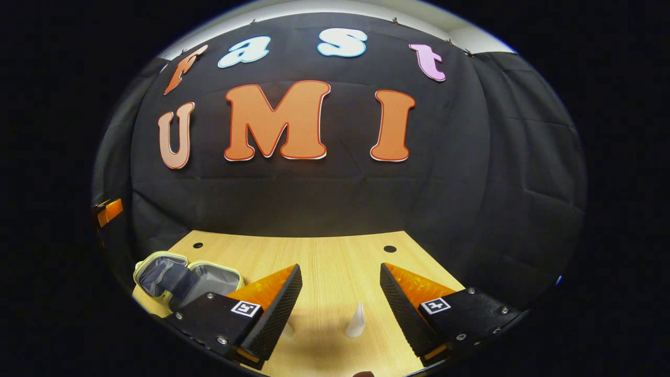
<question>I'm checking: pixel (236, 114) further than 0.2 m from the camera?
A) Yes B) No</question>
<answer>A) Yes</answer>
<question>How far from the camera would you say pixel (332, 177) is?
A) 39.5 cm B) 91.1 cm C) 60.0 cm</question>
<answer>C) 60.0 cm</answer>
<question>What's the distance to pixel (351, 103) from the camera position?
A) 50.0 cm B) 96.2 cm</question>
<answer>A) 50.0 cm</answer>
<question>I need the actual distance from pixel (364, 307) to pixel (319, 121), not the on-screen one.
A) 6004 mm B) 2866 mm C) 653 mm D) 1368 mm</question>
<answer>C) 653 mm</answer>
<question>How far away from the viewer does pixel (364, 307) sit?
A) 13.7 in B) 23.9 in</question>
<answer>A) 13.7 in</answer>
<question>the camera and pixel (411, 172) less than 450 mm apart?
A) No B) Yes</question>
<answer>A) No</answer>
